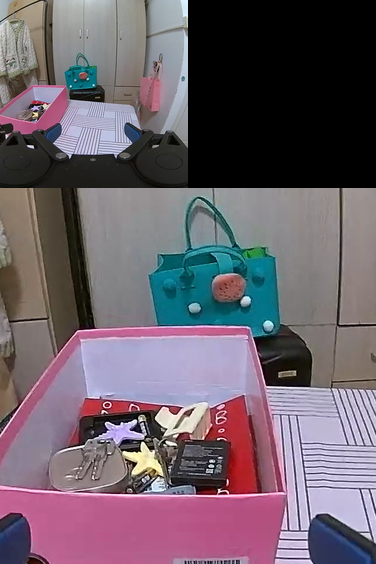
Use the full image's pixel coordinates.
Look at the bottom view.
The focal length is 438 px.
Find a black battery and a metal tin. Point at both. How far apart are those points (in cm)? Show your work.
Black battery: pixel (200, 463), depth: about 39.4 cm
Metal tin: pixel (90, 477), depth: about 38.9 cm
Offset in the image plane: about 10.0 cm
Depth offset = 39.4 - 38.9 = 0.5 cm
Straight-line distance = sqrt(offset in the image plane^2 + depth offset^2) = sqrt(10.0^2 + 0.5^2) = 10.0 cm
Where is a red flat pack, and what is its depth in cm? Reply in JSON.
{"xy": [235, 418], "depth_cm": 47.5}
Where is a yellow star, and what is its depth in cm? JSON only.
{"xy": [146, 460], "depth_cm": 41.2}
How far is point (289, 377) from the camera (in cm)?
104.5
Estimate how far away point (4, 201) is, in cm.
111.9
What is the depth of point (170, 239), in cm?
108.9
